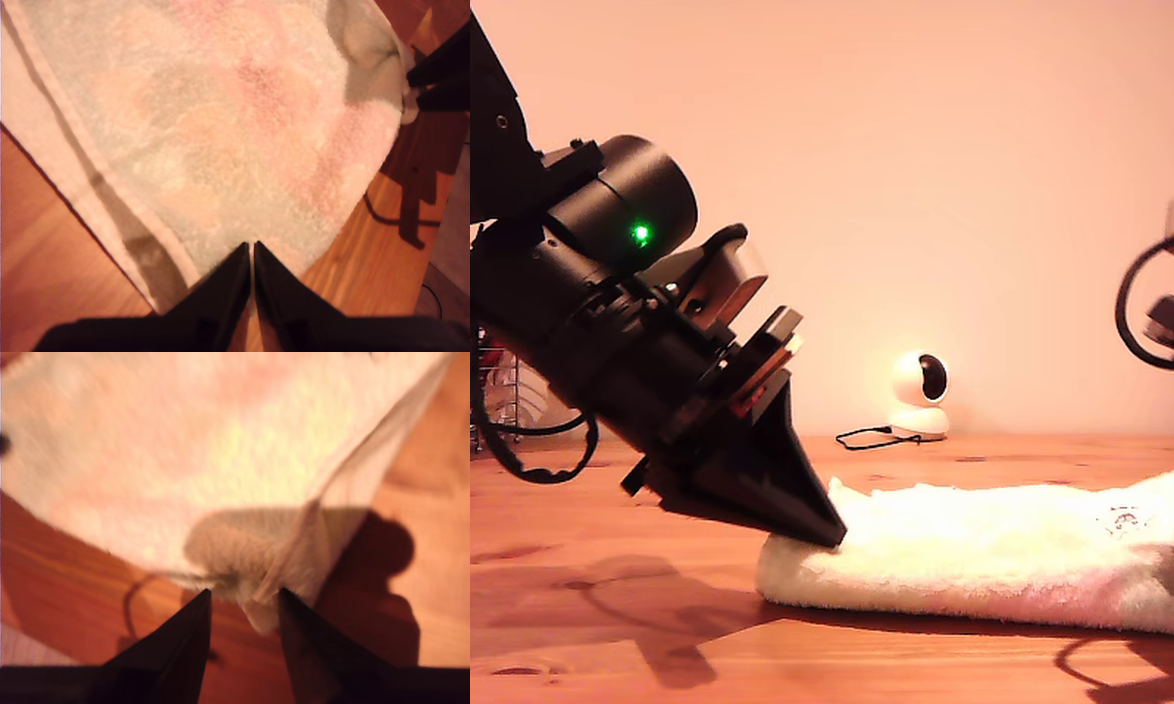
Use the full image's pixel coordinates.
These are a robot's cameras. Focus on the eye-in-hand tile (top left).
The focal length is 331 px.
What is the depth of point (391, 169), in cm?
22.5
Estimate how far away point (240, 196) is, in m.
0.149
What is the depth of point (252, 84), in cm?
17.5
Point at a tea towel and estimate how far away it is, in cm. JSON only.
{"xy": [242, 125], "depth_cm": 16.3}
